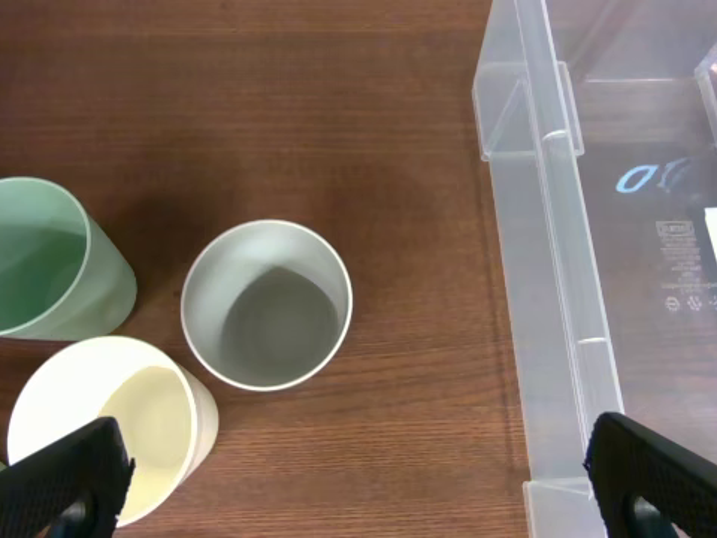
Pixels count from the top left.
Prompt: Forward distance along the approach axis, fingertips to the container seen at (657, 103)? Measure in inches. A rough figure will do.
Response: Approximately 12 in.

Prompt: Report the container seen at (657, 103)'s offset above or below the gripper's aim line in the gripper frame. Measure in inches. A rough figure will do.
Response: In the gripper's own frame, the vertical correction needed to align with the container seen at (657, 103) is 1 in up.

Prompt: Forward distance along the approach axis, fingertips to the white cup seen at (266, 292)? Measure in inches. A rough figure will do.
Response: Approximately 7 in.

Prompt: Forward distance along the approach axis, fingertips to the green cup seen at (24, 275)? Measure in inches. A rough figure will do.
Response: Approximately 7 in.

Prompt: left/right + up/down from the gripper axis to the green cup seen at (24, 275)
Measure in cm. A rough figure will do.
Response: Shift 20 cm to the left and 5 cm down.

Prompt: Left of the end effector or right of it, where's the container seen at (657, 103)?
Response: That's right.

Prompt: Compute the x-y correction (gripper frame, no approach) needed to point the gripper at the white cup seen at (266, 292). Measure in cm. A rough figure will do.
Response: The in-plane displacement from the gripper axis to the white cup seen at (266, 292) amounts to 6 cm to the left and 7 cm down.

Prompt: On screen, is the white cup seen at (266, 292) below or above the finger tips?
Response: In the image, the white cup seen at (266, 292) is above the finger tips.

